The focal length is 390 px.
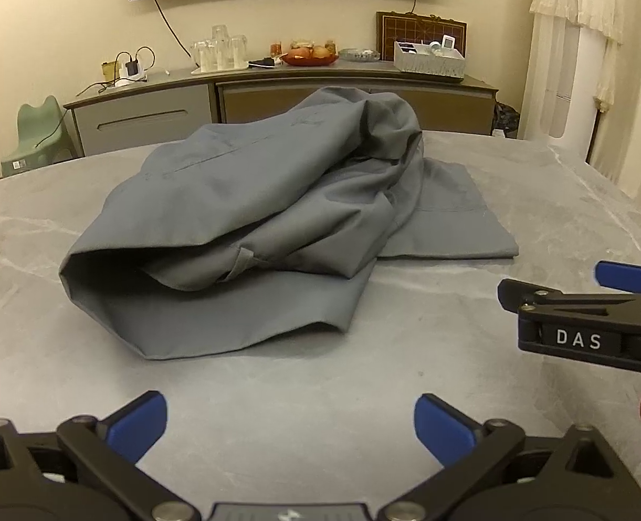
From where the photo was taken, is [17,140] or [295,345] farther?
[17,140]

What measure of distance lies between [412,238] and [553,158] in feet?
1.843

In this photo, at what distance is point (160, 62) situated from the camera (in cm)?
161.8

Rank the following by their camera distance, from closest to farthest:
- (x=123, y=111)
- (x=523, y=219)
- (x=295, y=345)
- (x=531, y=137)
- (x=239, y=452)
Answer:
(x=239, y=452), (x=295, y=345), (x=523, y=219), (x=123, y=111), (x=531, y=137)

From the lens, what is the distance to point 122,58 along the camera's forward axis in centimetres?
156.2

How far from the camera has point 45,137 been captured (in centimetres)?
155.5

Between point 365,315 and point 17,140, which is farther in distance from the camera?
point 17,140

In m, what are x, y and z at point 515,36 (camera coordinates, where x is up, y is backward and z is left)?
(1.269, -1.719, -1.092)

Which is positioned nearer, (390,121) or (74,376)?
(74,376)

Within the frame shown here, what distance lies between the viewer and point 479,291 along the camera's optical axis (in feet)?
1.087

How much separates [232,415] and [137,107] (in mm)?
1561

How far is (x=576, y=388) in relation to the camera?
242 mm

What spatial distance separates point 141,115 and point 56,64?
72.1 cm

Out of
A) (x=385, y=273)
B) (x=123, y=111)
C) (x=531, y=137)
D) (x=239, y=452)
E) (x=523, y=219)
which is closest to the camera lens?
(x=239, y=452)

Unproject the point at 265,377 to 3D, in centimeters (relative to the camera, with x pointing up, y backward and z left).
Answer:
(-7.9, -25.5, 3.7)

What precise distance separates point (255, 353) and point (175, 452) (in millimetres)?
93

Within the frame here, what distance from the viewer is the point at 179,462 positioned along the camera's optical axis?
0.201 m

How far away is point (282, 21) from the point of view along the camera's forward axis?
5.245ft

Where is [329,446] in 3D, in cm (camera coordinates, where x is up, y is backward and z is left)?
(-11.0, -21.4, -0.7)

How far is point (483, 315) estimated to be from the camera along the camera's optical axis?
0.306 meters

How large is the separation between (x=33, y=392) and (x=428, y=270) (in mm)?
356

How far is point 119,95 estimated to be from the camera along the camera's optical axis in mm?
1372

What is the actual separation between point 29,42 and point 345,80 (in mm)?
1628
